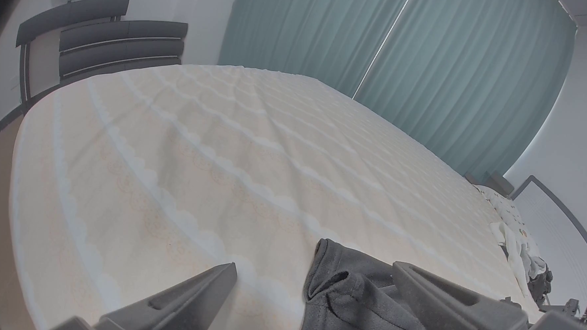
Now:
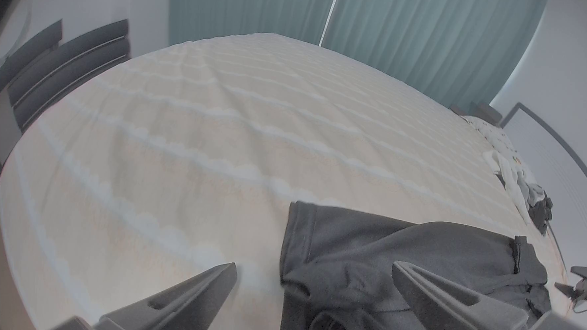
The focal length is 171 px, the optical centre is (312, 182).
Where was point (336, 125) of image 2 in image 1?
[362, 178]
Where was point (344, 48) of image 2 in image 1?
[374, 104]
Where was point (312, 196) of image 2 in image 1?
[337, 237]
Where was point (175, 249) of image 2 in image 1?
[210, 253]
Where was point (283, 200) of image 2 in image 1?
[312, 235]
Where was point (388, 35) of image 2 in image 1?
[416, 99]
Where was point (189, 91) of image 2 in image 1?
[240, 115]
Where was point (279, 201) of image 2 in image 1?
[309, 235]
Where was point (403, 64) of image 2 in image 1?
[426, 127]
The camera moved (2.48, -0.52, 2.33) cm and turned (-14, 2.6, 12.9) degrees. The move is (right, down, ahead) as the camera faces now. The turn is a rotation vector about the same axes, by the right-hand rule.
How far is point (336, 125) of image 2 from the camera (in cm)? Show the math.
Same point in image 1: (362, 178)
Lens distortion: small
With the camera's turn undone = (362, 178) rotated by (14, -2.6, -12.9) degrees = (349, 125)
Disparity in x = 349 - 336 = 13 px
Pixels from centre = 349 - 312 = 37 px
Depth = (focal length · move right - pixels from centre · move ahead) / disparity = (171 · 2.48 - 37 · 2.33) / 13 = (424.08 - 86.21) / 13 = 337.87 / 13 = 26.0 cm
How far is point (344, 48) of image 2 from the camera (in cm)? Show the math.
Same point in image 1: (374, 104)
Lens distortion: too large to triangulate
Depth by eye ≈ 113.8 cm
